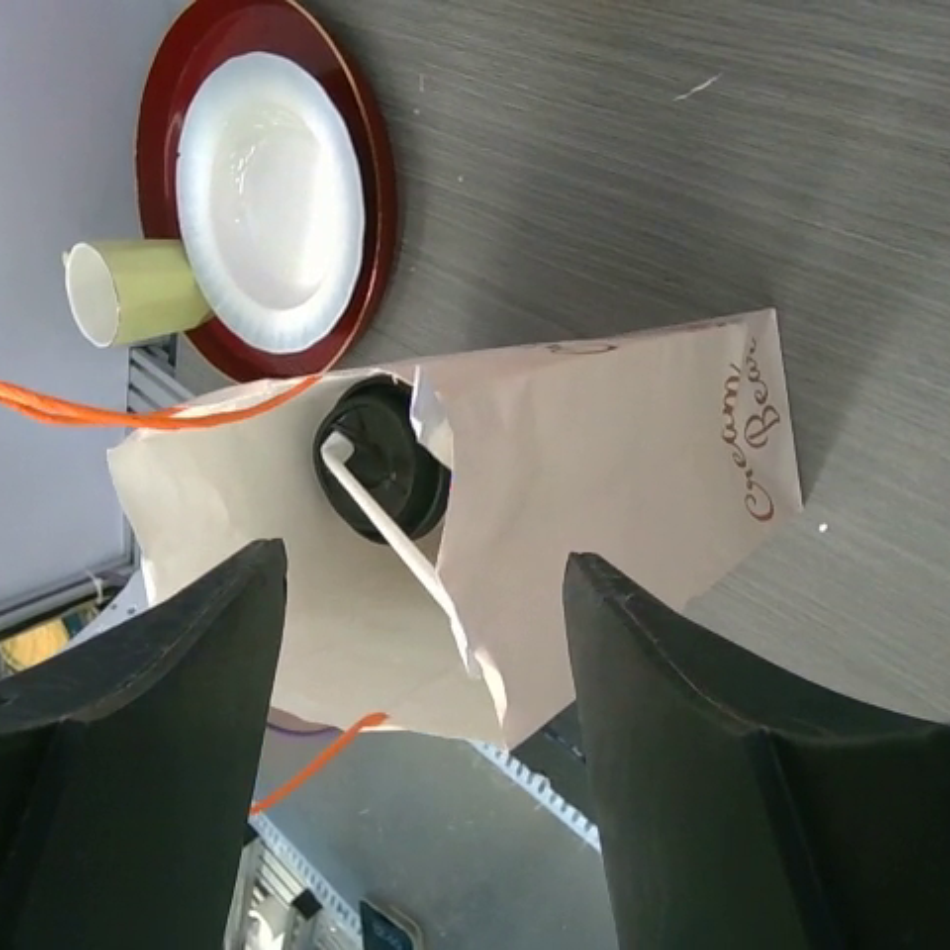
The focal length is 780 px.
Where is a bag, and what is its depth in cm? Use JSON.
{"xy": [638, 450], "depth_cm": 29.6}
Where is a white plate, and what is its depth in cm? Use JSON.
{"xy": [268, 163], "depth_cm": 58.7}
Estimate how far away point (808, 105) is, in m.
0.368
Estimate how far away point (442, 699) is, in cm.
28.2
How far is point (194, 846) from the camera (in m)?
0.096
